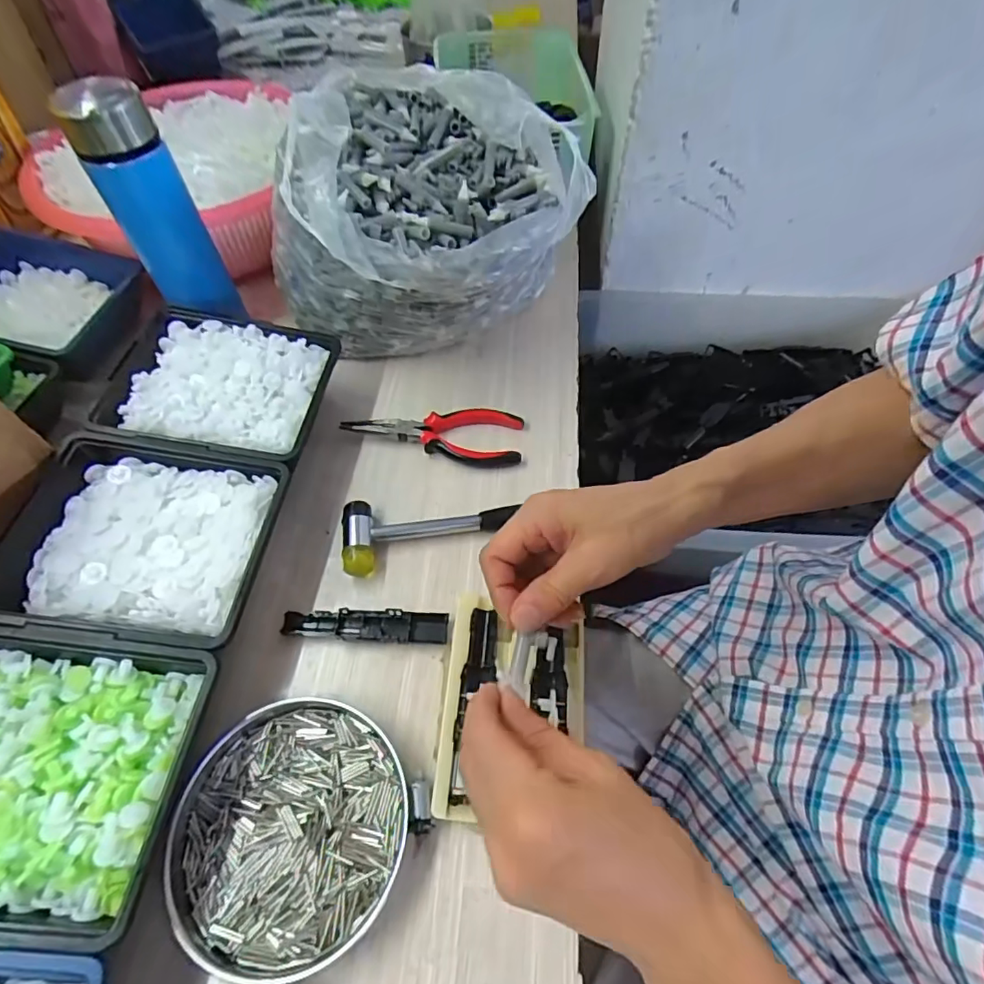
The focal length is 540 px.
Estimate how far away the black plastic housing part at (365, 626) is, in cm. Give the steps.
Edge pixels: (283, 623), (448, 627)
Physical size parallel to the image plane ≈ 12.1 cm
Apparent size = √((448 − 283)² + (627 − 623)²) = 165 px
Depth = focal length × physical size ÷ apparent size = 540 × 12.1 ÷ 165 = 39.6 cm
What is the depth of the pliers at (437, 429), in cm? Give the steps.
Edge pixels: (341, 429), (519, 452)
Physical size parallel to the image plane ≈ 16.2 cm
Apparent size = √((519 − 341)² + (452 − 429)²) = 179 px
Depth = focal length × physical size ÷ apparent size = 540 × 16.2 ÷ 179 = 48.9 cm
